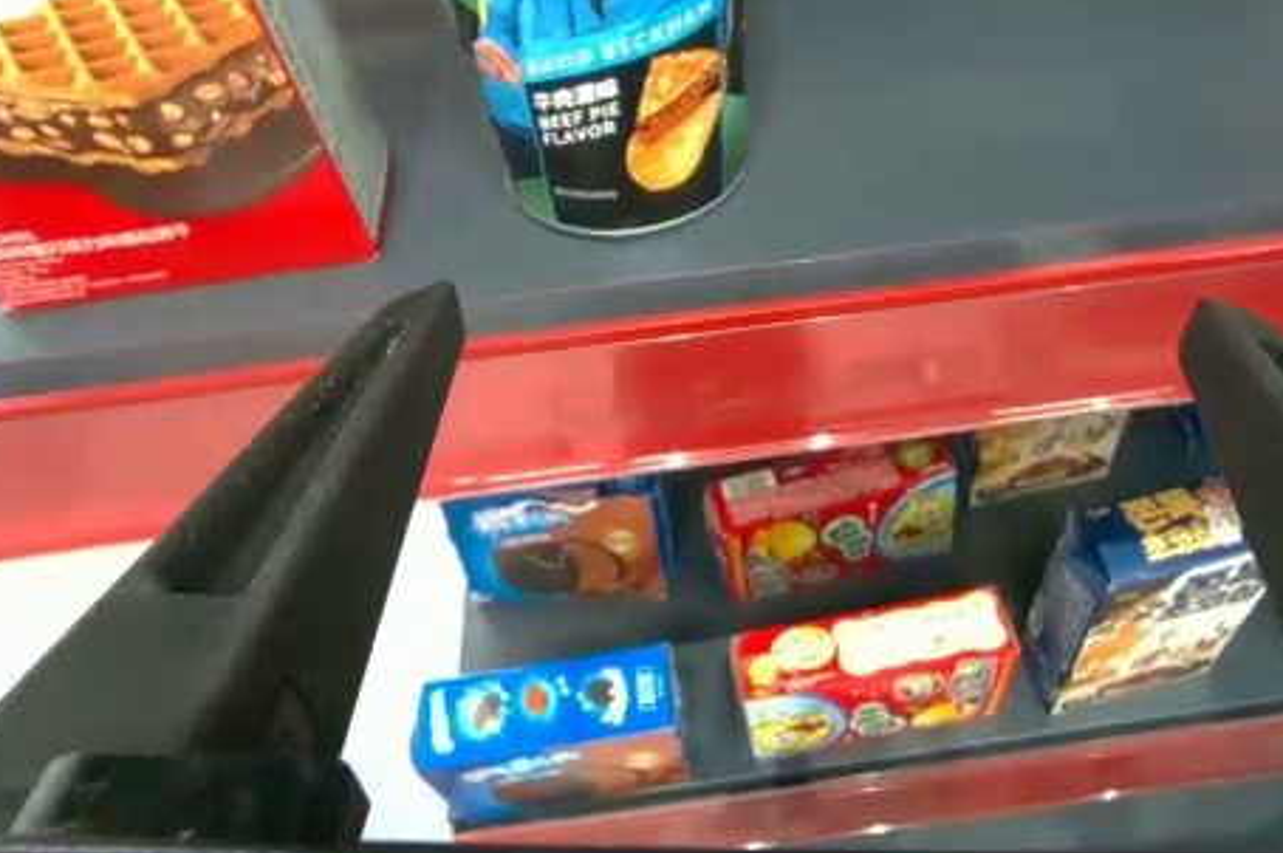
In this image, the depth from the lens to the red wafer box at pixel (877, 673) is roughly 49.2 cm.
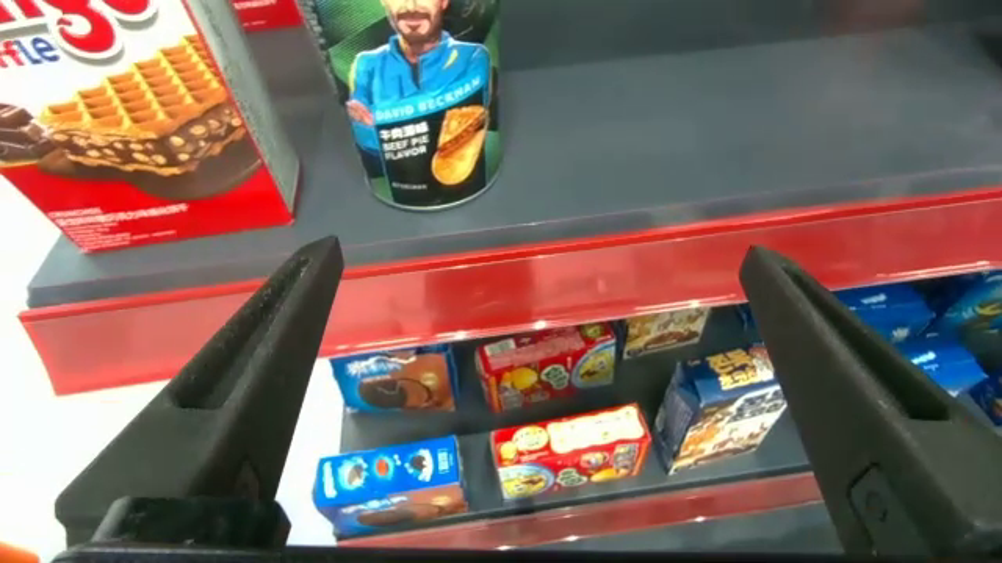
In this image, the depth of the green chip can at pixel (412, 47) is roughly 18.4 cm.
